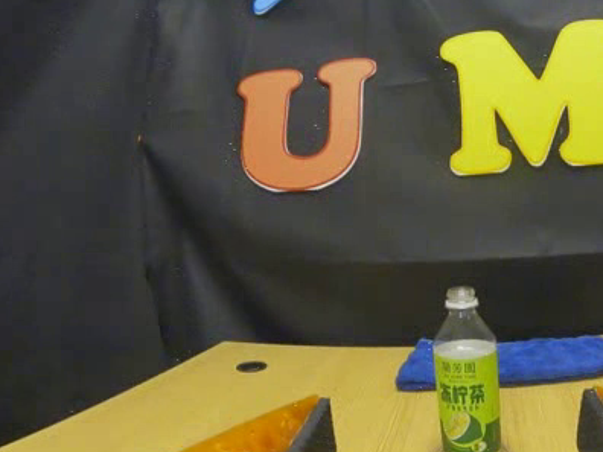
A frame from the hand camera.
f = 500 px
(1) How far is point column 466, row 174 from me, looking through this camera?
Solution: 63.7 centimeters
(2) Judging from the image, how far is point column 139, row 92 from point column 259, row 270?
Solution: 46.3 centimeters
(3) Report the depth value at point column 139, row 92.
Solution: 88.4 centimeters
